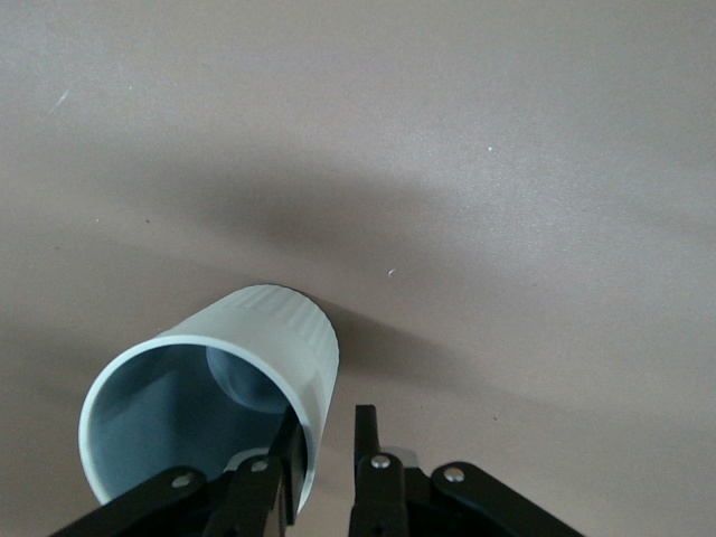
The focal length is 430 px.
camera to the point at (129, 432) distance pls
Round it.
Approx. 16 cm.
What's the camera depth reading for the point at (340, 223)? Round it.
Approx. 22 cm.
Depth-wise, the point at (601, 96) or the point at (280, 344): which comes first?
The point at (280, 344).
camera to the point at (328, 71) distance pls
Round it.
Approx. 21 cm.
